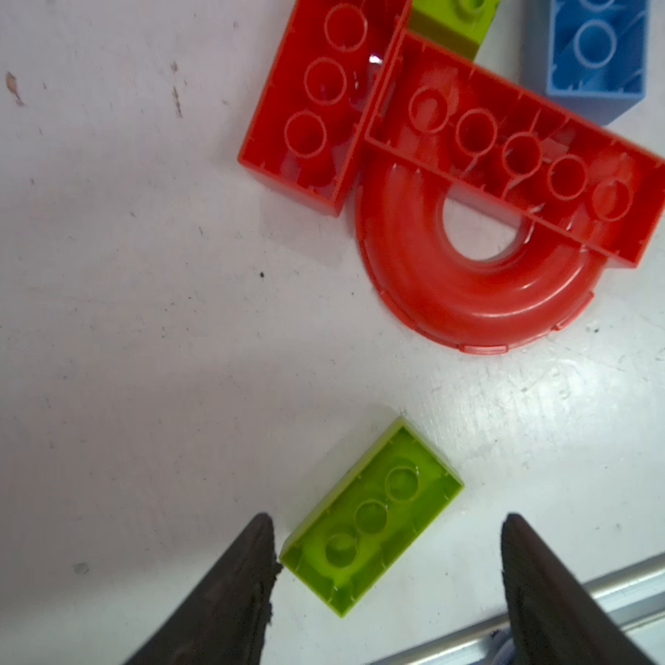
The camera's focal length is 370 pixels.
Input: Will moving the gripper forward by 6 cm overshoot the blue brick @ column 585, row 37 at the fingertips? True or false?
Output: false
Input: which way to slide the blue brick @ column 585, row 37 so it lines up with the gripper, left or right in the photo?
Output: left
